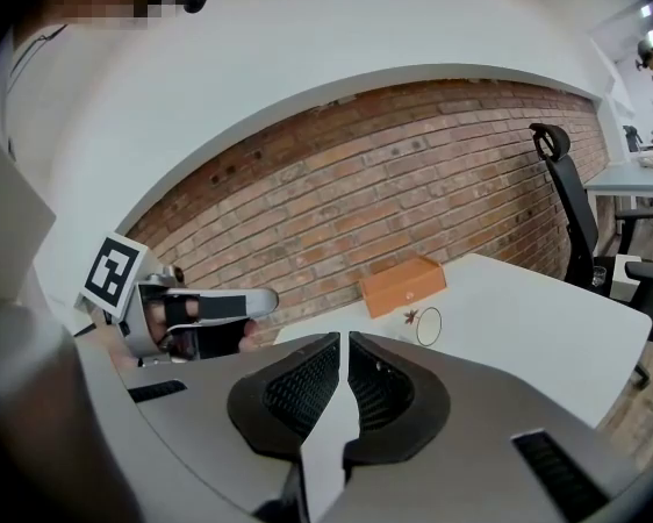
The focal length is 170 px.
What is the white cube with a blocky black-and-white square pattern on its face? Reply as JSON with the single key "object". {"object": "fiducial marker cube"}
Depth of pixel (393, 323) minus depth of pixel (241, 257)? Approximately -26.9 cm
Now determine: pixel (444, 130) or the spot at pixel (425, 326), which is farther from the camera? Pixel (444, 130)
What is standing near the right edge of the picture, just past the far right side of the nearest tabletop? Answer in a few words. A black office chair
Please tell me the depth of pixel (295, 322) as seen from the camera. Approximately 67.1 cm
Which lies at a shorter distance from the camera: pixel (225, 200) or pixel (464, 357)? Pixel (464, 357)
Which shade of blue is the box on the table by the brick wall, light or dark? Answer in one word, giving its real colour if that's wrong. Orange
